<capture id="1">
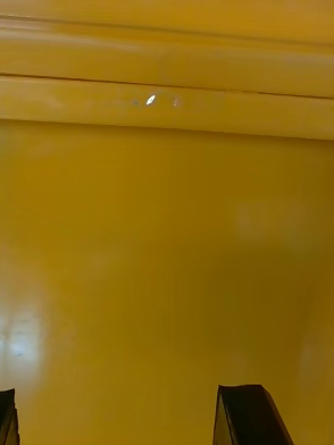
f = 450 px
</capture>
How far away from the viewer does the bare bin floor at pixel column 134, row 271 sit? It's roughly 256 mm from the lens.
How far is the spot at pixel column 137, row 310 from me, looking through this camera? It's 266 mm away.
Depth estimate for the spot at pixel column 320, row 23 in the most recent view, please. Around 217 mm.
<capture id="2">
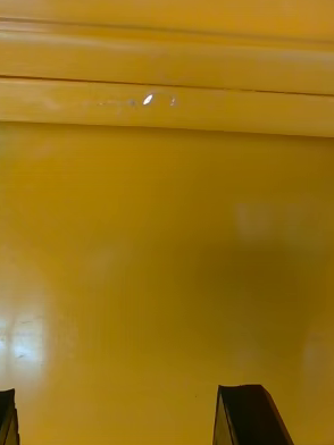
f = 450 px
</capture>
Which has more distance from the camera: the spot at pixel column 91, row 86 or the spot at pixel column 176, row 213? The spot at pixel column 176, row 213 is further away.
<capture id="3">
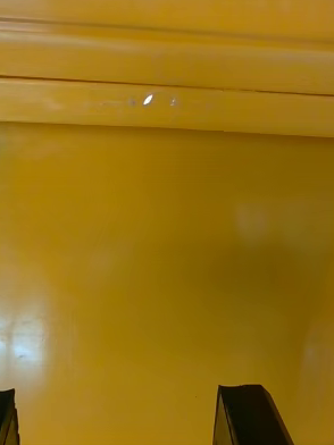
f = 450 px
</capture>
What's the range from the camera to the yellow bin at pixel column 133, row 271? I'd estimate 255 mm.
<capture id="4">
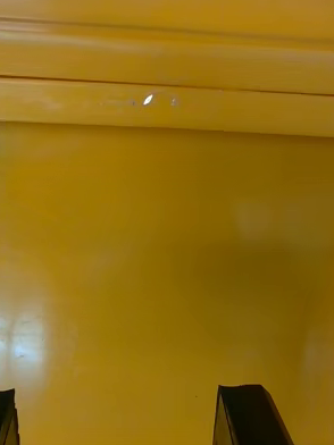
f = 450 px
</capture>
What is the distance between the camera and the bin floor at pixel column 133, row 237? It's roughly 247 mm from the lens.
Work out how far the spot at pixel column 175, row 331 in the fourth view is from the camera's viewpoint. I'd say 275 mm.
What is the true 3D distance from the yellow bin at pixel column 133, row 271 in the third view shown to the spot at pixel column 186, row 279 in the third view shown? It comes to 31 mm.
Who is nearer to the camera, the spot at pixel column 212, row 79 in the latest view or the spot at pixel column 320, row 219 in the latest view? The spot at pixel column 212, row 79 in the latest view is nearer.
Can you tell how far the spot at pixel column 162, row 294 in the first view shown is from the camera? About 264 mm.
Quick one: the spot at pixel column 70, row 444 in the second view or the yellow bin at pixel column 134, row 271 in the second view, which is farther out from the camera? The spot at pixel column 70, row 444 in the second view.
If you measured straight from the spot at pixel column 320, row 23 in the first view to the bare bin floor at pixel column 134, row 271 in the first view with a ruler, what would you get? Best guess: 160 mm.
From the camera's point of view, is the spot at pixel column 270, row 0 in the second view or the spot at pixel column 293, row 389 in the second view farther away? My answer is the spot at pixel column 293, row 389 in the second view.
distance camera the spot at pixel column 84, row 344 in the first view The spot at pixel column 84, row 344 in the first view sits about 270 mm away.
